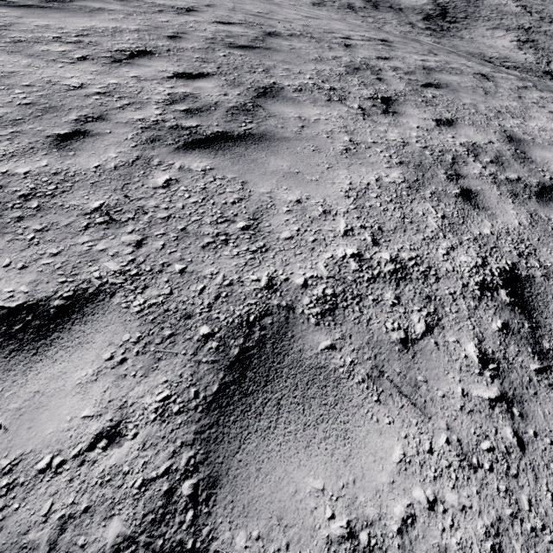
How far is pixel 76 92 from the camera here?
318cm

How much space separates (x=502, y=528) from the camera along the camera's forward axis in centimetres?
121

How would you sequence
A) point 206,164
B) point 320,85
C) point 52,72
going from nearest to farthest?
point 206,164 < point 52,72 < point 320,85

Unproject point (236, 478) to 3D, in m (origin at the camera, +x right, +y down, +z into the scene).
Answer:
(-0.17, 0.86, 1.18)

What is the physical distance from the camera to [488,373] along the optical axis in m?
1.69

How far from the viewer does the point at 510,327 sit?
1958mm

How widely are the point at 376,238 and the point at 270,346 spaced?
1.39 metres

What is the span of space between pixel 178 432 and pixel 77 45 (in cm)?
575

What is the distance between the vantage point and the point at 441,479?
51.0 inches

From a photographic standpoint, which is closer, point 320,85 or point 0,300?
point 0,300

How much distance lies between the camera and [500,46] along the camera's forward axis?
53594 mm

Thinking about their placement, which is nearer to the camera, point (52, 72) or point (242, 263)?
point (242, 263)

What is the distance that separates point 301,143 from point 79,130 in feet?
7.52

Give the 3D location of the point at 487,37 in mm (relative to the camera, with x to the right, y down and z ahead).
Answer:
(43265, -48928, 56625)

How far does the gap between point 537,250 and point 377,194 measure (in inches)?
62.1

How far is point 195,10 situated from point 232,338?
9.12 m

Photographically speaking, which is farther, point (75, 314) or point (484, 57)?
point (484, 57)

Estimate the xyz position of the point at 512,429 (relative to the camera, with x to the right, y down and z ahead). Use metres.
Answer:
(1.28, 0.83, 1.49)

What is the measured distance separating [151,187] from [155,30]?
16.9 feet

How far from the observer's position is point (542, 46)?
188 feet

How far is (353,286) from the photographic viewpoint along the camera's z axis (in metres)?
1.98

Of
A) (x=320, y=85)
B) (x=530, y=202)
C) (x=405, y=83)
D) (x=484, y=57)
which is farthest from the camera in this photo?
(x=484, y=57)

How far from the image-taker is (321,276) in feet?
6.53
